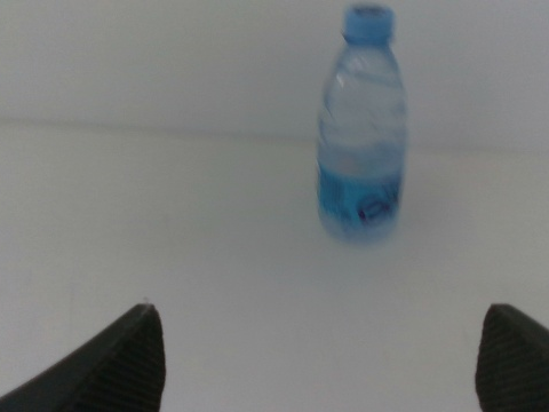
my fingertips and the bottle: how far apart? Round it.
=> The gap between the jaw tips and the bottle is about 26 cm.
